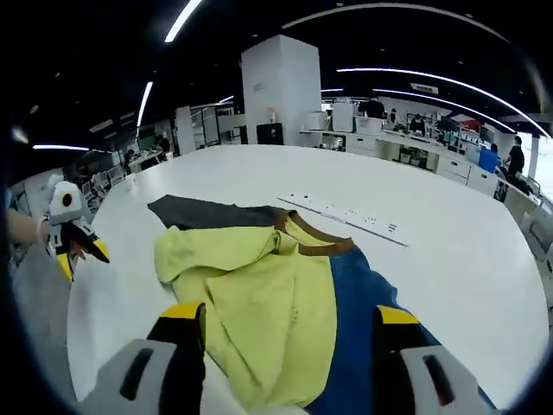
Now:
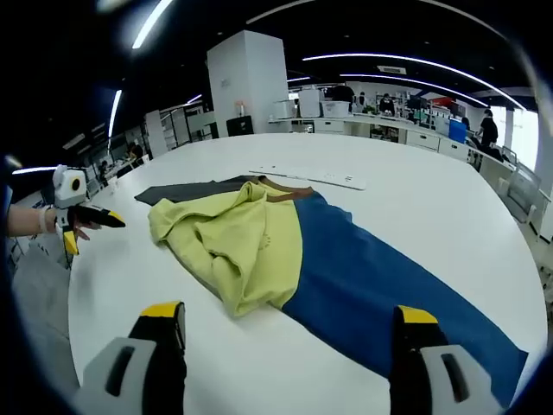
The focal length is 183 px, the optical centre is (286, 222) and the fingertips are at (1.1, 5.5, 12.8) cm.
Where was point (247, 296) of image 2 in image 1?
[267, 403]
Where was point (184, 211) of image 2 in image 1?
[194, 257]
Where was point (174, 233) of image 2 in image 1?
[181, 282]
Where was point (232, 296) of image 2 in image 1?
[250, 398]
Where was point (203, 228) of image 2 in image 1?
[216, 288]
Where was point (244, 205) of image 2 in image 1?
[270, 259]
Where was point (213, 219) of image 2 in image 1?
[230, 274]
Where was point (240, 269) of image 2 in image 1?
[261, 380]
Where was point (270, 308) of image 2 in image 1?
[291, 404]
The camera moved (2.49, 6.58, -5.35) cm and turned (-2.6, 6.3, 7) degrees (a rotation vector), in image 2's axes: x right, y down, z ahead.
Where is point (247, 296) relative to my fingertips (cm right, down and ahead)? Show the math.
Match in image 1: (267, 403)
Lens distortion: too large to triangulate
Depth ≈ 14.7 cm
Right of the camera ≈ -3.4 cm
Down from the camera ≈ 6.5 cm
From the fingertips = (right, down, depth) - fingertips = (-3.4, 6.5, 14.7) - (1.1, 5.5, 12.8) = (-4.5, 1.0, 1.9) cm
Between the fingers? no
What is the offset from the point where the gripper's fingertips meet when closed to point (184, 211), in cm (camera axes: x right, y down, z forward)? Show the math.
Match in image 1: (194, 257)
Lens distortion: too large to triangulate
Depth ≈ 24.3 cm
Right of the camera ≈ -15.3 cm
Down from the camera ≈ -1.7 cm
From the fingertips = (right, down, depth) - fingertips = (-15.3, -1.7, 24.3) - (1.1, 5.5, 12.8) = (-16.4, -7.2, 11.5) cm
Between the fingers? no
